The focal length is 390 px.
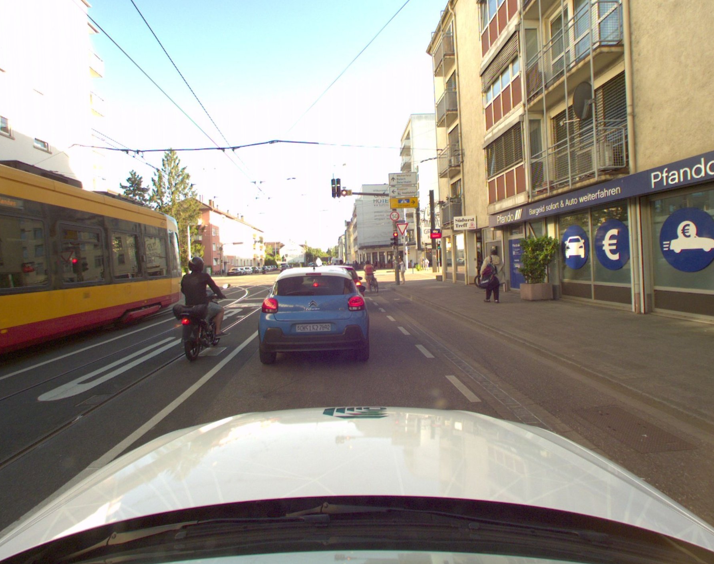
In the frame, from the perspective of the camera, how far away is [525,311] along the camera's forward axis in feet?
30.9

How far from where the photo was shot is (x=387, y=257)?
70476 millimetres

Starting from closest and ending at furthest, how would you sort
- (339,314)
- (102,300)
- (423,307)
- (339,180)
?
1. (339,314)
2. (102,300)
3. (423,307)
4. (339,180)

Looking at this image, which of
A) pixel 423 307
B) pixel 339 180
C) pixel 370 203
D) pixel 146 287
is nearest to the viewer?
pixel 146 287

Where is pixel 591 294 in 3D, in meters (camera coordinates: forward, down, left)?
(10.16, 0.31, -6.06)

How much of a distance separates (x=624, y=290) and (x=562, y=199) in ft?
8.84

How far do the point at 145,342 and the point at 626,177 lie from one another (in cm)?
1047

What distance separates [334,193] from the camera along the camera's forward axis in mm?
22925

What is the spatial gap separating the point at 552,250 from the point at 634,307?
9.71ft

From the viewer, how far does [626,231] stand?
8.85m

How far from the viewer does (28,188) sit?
6.55 meters

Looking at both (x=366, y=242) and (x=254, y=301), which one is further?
(x=366, y=242)

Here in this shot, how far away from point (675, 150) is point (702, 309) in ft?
9.70

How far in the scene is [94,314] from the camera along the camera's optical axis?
836cm

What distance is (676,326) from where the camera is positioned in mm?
6907

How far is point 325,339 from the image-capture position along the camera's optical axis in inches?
224

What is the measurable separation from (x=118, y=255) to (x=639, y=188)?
453 inches

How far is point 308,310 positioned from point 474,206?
549 inches

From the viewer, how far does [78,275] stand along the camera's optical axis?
8009 millimetres

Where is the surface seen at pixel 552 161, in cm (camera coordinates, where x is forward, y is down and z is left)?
(1129, -351, -572)

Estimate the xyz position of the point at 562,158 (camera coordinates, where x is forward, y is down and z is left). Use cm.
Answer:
(984, -313, -525)

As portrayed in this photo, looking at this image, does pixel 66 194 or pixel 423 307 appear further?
pixel 423 307

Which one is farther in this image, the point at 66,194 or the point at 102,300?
the point at 102,300
